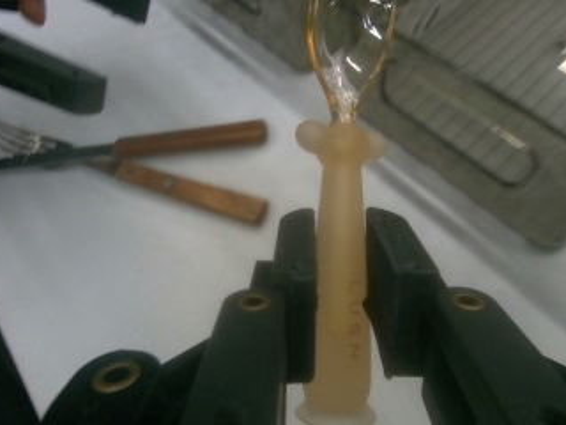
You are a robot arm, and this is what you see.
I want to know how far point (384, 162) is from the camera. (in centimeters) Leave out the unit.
22.6

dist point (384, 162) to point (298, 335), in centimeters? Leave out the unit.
17.1

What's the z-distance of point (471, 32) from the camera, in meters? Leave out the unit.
0.254

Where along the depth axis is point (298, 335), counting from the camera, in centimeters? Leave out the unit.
7.4

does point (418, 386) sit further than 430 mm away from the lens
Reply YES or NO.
NO

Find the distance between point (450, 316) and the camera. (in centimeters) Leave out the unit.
6.3

